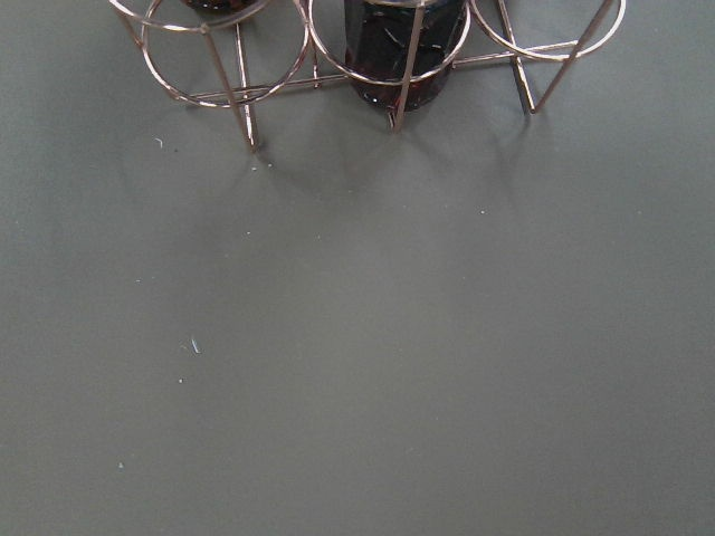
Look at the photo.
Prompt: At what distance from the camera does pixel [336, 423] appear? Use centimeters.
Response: 28.8 cm

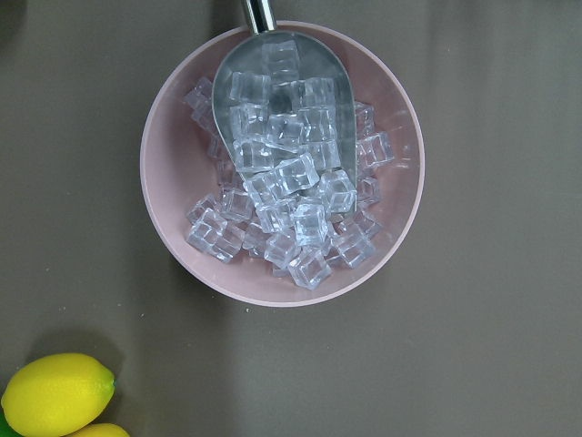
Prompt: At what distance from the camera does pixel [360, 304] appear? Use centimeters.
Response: 40.0 cm

